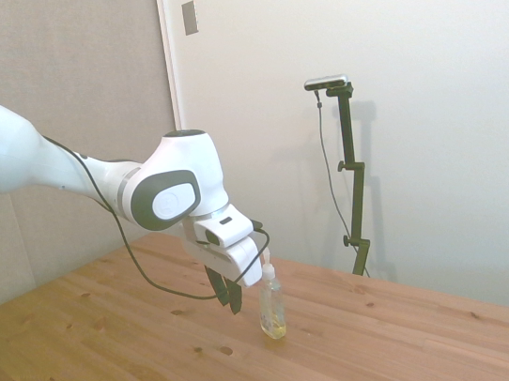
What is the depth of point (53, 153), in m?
0.528
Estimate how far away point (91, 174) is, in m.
0.581
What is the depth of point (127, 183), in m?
0.535
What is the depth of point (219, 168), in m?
0.587
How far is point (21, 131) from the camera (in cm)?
41.5
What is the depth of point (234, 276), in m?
0.602
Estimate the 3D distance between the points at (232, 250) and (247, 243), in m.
0.028
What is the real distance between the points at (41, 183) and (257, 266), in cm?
34.7
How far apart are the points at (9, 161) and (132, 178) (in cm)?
16.8
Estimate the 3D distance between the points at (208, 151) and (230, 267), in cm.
19.3
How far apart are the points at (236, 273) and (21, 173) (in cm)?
34.6
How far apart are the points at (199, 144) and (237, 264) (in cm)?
19.3
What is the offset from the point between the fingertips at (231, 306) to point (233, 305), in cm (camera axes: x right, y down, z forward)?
0.1, -1.3, -3.5
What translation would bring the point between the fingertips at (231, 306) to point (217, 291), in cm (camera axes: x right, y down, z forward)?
-2.7, -2.9, -0.1
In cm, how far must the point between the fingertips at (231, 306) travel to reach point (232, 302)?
4.1
